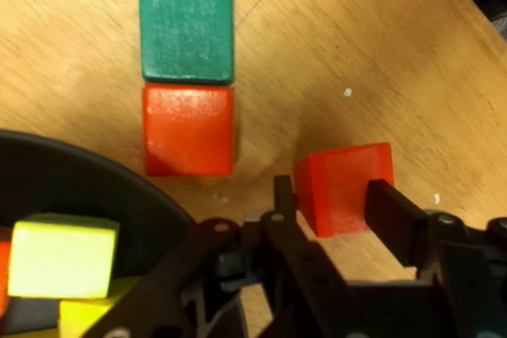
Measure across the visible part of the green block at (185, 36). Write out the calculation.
True size ≈ 3.7 cm
Edges: (141, 36), (233, 36)
Size in the image = 233 - 141 = 92 px
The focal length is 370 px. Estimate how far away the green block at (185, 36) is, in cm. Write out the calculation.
Depth = focal length * true size / size in the image = 370 * 3.7 / 92 = 14.9 cm
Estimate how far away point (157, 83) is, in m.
0.148
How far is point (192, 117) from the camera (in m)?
0.152
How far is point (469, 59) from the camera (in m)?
0.212
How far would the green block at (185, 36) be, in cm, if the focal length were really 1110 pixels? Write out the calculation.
Depth = focal length * true size / size in the image = 1110 * 3.7 / 92 = 44.6 cm
